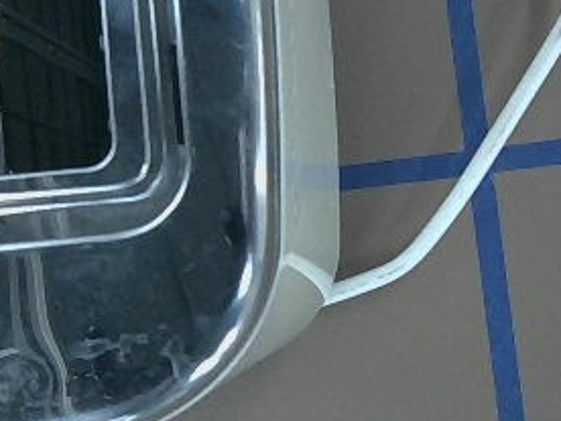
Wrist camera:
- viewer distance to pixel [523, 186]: 35.7 centimetres
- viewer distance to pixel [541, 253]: 35.5 centimetres
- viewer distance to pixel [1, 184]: 19.8 centimetres
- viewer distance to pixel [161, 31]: 19.5 centimetres
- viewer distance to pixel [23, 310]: 19.5 centimetres
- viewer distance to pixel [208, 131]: 19.2 centimetres
